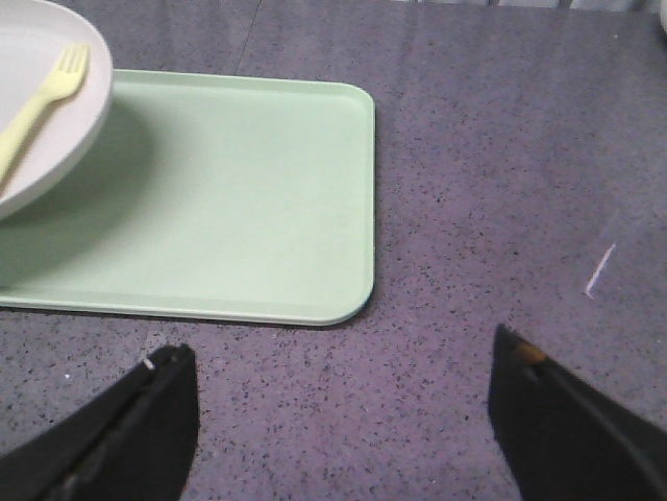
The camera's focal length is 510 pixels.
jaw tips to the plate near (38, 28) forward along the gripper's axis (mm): 321
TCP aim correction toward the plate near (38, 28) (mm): 226 to the left, 82 up
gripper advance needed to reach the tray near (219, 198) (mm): 267
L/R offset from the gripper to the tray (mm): 87 to the left
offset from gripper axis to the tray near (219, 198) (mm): 87 to the left, 35 down
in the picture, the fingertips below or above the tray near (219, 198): below
